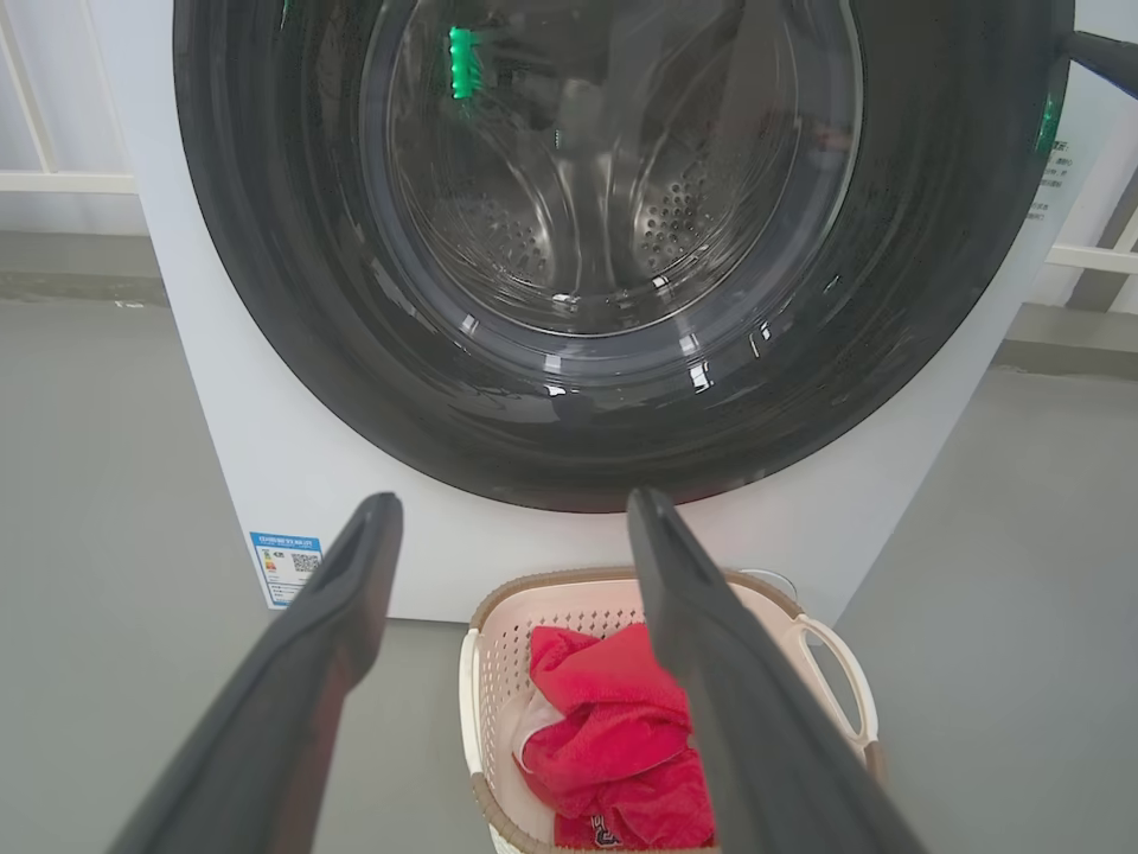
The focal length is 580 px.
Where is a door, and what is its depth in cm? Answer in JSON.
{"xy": [291, 297], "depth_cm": 35.9}
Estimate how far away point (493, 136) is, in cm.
35.8
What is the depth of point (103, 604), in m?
0.608
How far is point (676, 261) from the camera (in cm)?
39.5
